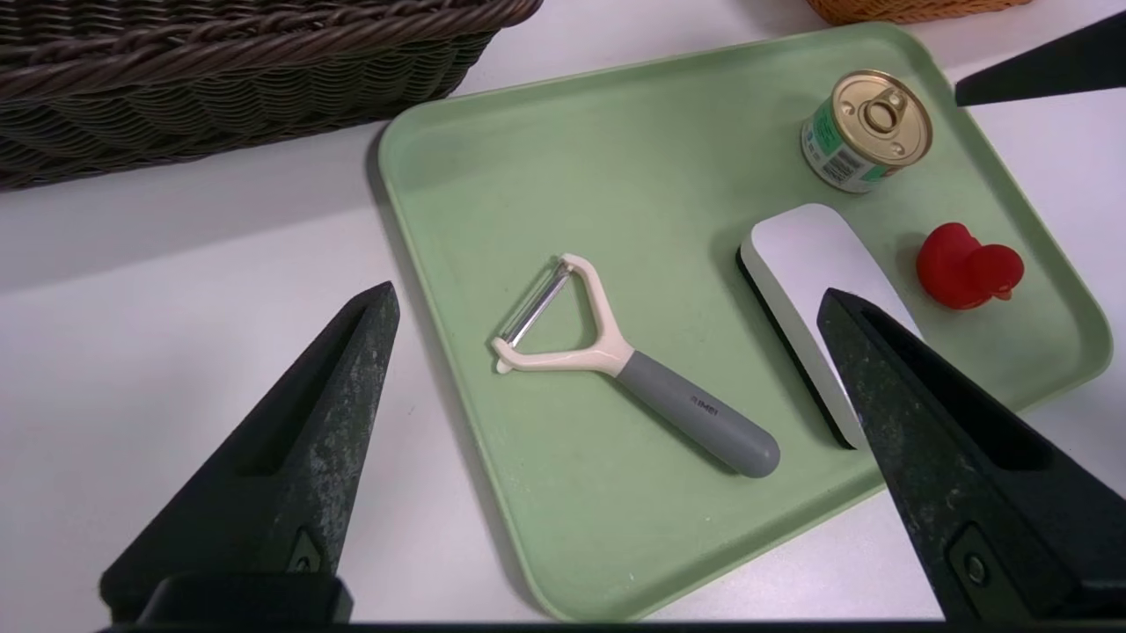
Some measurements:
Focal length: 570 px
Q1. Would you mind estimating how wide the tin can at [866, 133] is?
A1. My estimate is 7.3 centimeters.

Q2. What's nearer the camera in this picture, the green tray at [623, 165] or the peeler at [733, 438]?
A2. The nearer one is the peeler.

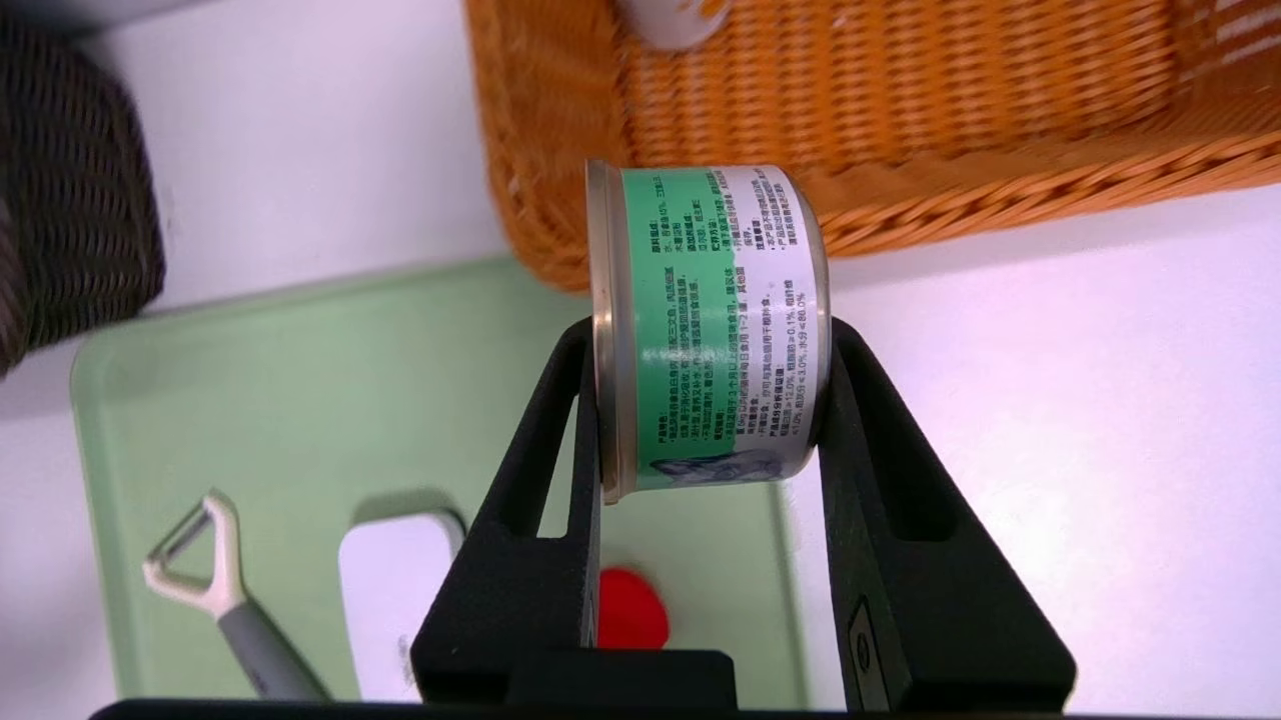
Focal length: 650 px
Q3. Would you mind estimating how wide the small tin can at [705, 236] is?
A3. My estimate is 3.6 centimeters.

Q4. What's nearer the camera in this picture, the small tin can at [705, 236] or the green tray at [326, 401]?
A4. The nearer one is the small tin can.

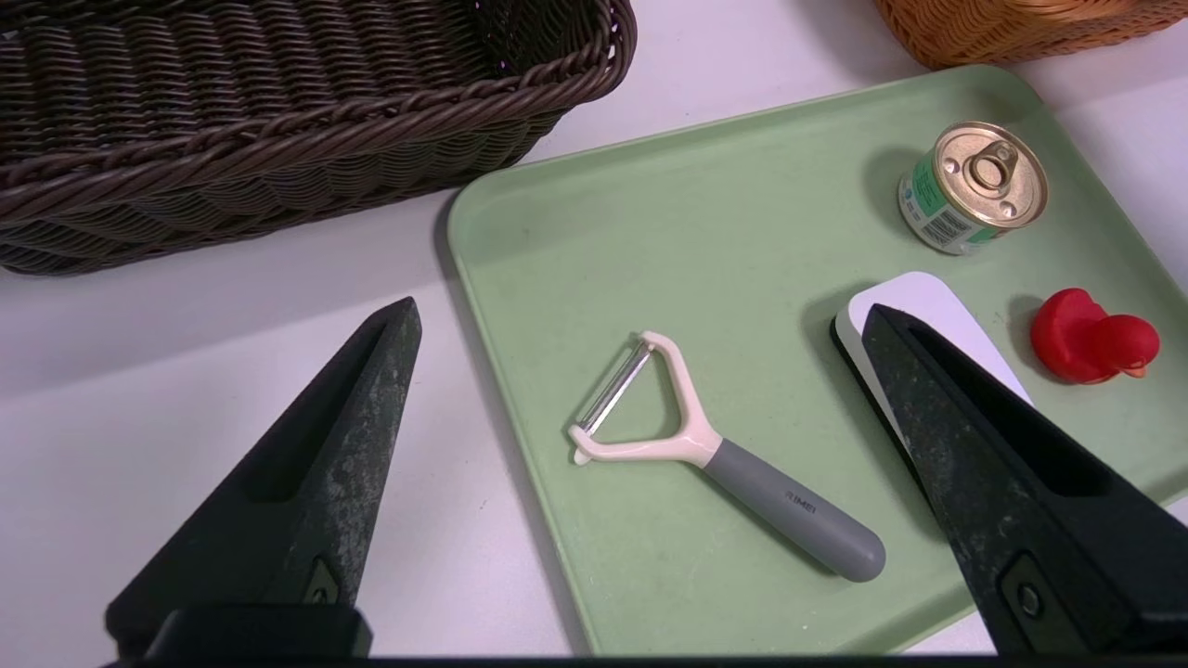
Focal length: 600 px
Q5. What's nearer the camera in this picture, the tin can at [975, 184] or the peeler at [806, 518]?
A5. The nearer one is the peeler.

